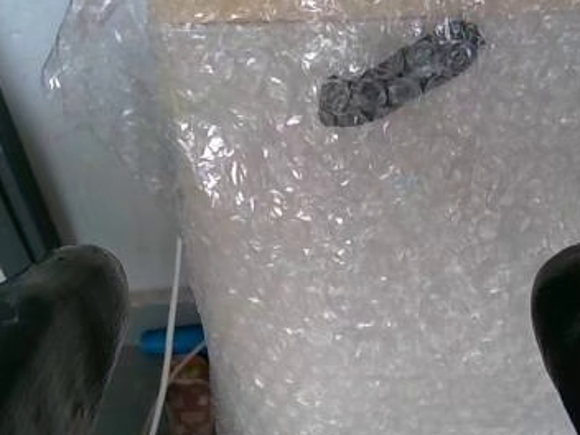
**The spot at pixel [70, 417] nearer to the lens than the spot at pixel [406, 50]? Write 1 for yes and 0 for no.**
1

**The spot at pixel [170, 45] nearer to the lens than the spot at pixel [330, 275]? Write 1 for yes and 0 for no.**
1

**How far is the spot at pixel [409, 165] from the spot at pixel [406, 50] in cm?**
4.2 centimeters

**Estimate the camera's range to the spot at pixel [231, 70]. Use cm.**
23.7 centimeters

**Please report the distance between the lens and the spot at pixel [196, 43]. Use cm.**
23.5 centimeters

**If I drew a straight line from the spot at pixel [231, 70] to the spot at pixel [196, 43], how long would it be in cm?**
1.5 centimeters

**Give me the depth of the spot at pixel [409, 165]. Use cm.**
24.7 centimeters

